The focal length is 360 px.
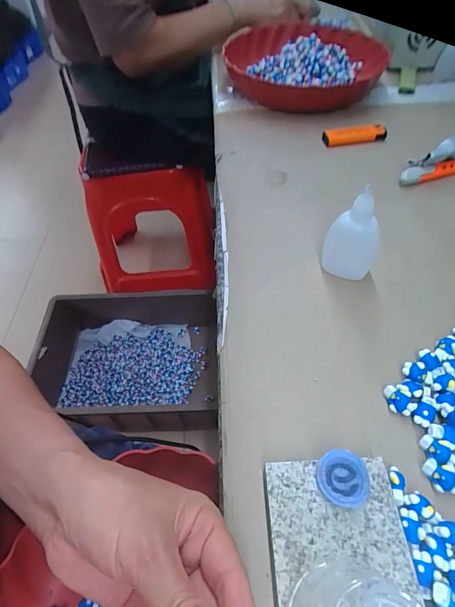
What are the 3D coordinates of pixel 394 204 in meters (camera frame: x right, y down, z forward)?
(0.178, -0.106, 0.384)

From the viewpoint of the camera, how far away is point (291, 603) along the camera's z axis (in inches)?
7.30

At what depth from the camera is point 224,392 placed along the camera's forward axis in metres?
0.276

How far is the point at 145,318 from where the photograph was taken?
3.627 feet

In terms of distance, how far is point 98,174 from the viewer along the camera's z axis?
84.4 cm

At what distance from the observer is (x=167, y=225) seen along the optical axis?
4.477 feet

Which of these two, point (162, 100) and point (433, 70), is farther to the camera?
point (162, 100)

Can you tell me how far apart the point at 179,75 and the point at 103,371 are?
2.507ft

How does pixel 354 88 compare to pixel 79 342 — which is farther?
pixel 79 342

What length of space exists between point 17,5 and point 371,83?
8.161ft

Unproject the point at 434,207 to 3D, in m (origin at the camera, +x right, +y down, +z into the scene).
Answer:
(0.217, -0.101, 0.379)

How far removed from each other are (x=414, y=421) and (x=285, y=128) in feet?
1.398

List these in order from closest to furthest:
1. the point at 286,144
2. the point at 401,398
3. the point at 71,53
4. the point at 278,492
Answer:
the point at 278,492, the point at 401,398, the point at 286,144, the point at 71,53

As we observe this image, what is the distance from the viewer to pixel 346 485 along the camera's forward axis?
21.7cm

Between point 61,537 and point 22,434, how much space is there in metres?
0.074

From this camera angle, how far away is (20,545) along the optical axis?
0.286 m

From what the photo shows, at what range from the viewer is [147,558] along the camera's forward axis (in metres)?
0.162

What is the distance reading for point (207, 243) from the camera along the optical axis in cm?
101.1

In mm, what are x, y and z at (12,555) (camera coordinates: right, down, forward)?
(-168, 196, 280)

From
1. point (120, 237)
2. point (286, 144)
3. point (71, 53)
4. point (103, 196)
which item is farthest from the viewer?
point (120, 237)

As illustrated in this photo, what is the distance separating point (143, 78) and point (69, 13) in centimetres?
14.5

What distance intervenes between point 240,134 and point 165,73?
0.993ft

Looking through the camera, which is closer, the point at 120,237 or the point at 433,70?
the point at 433,70
